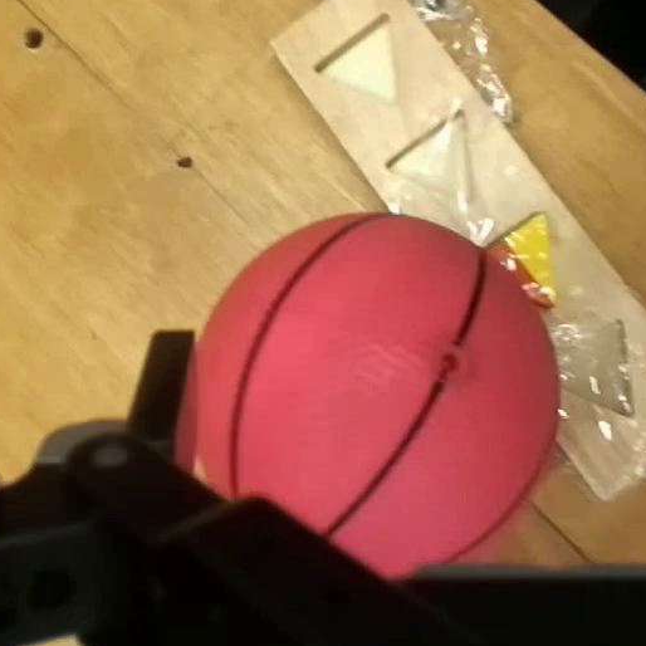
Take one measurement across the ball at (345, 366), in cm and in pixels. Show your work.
Actual size: about 10.8 cm
Edges: (216, 302), (545, 465)
Size in the image = sqrt((545 - 216)^2 + (465 - 302)^2) = 367 px
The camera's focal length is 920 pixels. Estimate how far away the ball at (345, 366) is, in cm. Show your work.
Depth = focal length * actual size / size in the image = 920 * 10.8 / 367 = 27.1 cm
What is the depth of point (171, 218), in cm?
38.4
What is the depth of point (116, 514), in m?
0.103
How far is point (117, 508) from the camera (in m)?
0.104
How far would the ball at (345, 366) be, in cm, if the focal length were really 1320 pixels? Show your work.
Depth = focal length * actual size / size in the image = 1320 * 10.8 / 367 = 38.8 cm
